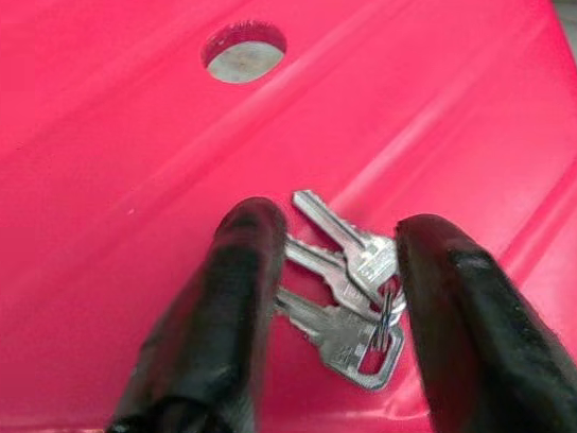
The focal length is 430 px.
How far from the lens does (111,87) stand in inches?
5.52

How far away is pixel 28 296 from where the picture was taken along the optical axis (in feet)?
0.361

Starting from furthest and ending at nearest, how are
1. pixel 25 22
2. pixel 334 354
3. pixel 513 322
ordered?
pixel 25 22, pixel 334 354, pixel 513 322

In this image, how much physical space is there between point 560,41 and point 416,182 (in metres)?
0.088

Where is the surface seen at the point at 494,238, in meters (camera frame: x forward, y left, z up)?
(0.119, -0.058, -0.006)

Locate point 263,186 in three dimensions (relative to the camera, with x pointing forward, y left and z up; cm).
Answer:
(12.4, 0.7, 0.9)

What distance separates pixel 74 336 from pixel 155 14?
112 millimetres

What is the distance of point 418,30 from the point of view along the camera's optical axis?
151mm

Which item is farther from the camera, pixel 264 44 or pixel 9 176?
pixel 264 44

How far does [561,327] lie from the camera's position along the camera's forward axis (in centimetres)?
11.0

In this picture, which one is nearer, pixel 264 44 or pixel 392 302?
pixel 392 302

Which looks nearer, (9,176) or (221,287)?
(221,287)

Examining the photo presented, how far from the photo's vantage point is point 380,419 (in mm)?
106

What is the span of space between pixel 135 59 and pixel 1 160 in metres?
0.051

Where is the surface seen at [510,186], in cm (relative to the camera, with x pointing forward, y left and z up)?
(12.6, -6.7, 0.9)

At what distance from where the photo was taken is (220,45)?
0.152 metres

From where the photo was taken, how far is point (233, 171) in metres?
0.125

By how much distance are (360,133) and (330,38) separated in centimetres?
4.1

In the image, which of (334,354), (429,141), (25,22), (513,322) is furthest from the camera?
(25,22)

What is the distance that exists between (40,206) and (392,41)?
124mm

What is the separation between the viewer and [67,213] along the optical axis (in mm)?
119

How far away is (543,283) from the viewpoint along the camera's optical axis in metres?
0.114

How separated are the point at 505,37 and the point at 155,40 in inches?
4.93
